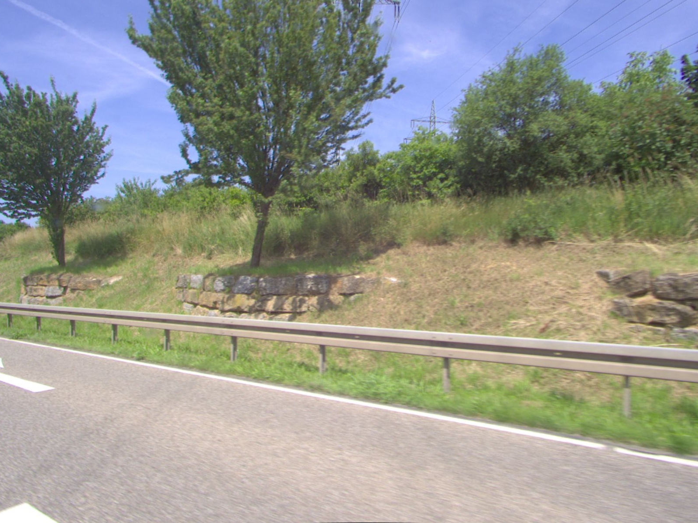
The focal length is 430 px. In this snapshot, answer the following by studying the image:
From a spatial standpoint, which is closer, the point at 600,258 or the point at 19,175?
the point at 600,258

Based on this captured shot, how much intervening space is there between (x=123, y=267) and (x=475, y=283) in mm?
14392

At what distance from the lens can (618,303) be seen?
662cm

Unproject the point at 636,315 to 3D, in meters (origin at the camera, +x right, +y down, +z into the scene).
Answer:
(4.41, 0.79, 6.39)

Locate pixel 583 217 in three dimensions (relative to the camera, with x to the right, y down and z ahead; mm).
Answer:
(5039, -914, 9027)

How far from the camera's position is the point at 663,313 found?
608 centimetres

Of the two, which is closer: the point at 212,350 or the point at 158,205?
the point at 212,350

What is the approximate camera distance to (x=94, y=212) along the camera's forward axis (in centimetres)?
2584

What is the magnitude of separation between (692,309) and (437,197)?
331 inches

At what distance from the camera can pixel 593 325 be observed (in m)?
6.71

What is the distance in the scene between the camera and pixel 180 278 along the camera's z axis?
522 inches

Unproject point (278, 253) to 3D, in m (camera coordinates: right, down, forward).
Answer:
(-2.26, -0.26, 13.84)

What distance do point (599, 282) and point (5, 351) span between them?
11648 mm

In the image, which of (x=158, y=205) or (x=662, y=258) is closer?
(x=662, y=258)

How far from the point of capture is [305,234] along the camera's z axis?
14.1 meters

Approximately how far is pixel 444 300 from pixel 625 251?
3.60 meters

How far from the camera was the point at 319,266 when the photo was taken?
10830mm

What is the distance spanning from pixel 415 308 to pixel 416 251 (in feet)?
7.65

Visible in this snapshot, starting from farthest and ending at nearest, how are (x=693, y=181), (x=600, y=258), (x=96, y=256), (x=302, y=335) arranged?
(x=96, y=256), (x=693, y=181), (x=600, y=258), (x=302, y=335)

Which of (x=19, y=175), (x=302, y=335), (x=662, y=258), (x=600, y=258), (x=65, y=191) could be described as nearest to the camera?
(x=302, y=335)

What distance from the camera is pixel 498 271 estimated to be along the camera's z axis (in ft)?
29.3

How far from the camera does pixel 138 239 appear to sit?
61.8 ft

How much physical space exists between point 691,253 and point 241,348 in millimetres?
8690
